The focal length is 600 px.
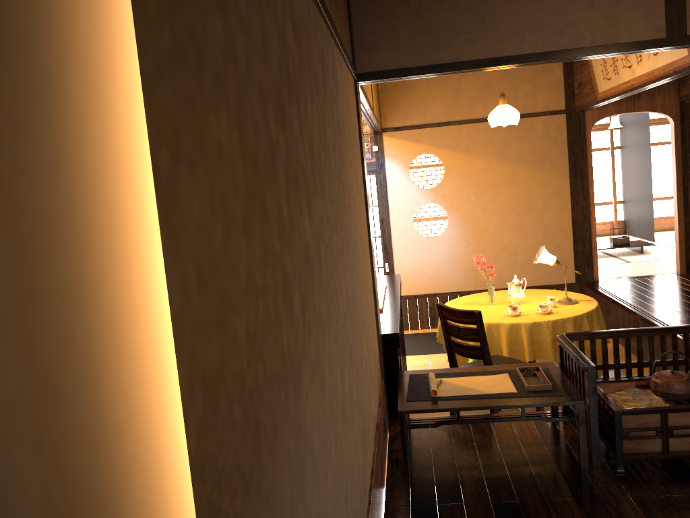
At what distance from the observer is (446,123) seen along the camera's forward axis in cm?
709

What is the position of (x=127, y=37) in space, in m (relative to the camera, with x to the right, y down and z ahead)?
(-0.24, -0.23, 0.66)

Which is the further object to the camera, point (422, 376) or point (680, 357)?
point (680, 357)

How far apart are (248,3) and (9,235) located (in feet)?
2.15

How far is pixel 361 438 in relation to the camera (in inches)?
82.7

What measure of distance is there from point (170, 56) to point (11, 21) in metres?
0.17

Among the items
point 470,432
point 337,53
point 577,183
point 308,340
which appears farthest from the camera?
point 577,183

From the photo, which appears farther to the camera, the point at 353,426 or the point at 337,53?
the point at 337,53

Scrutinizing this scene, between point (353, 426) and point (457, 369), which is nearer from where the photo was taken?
point (353, 426)

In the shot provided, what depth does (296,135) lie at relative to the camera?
1.29 m

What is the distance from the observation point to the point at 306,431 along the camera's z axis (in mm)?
1138

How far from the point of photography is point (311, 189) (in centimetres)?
145

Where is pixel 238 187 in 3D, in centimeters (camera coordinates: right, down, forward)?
(-14, -7, 81)

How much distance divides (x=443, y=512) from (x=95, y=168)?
2.46 metres

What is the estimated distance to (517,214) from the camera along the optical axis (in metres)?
7.14

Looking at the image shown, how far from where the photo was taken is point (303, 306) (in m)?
1.21

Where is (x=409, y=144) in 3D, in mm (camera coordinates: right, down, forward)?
(772, -1171, 7169)

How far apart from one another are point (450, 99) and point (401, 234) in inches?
66.9

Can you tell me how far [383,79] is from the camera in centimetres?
332

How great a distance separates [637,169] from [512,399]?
873cm

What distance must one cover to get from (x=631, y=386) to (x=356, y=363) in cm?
175

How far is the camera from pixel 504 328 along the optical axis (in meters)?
4.65

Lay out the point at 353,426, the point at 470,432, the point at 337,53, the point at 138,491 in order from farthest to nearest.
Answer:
the point at 470,432, the point at 337,53, the point at 353,426, the point at 138,491
